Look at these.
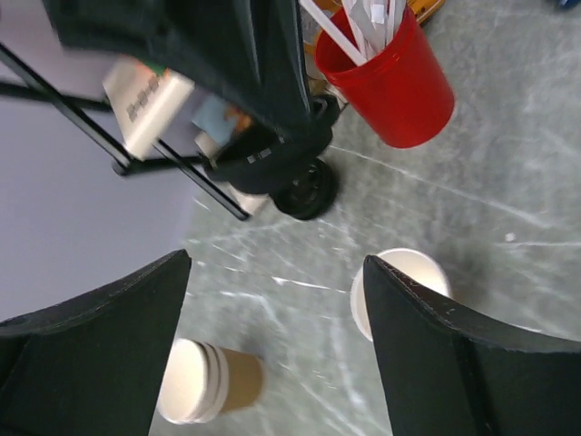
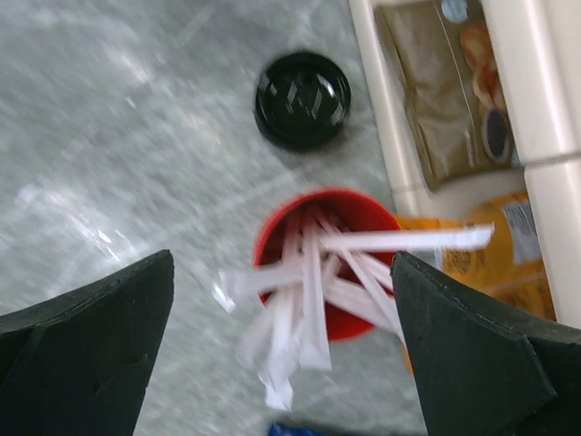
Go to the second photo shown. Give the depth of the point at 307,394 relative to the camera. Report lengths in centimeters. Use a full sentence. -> Along the camera's viewing axis, the point at 307,394 is 40.5 centimetres out.
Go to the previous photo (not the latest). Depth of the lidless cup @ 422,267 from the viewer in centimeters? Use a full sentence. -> The distance between the camera and the lidless cup @ 422,267 comes out to 31.2 centimetres.
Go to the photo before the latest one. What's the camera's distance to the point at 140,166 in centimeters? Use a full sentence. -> The distance between the lens and the point at 140,166 is 46.2 centimetres.
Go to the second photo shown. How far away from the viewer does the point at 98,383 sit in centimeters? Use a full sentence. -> The picture puts the point at 98,383 at a depth of 9.4 centimetres.
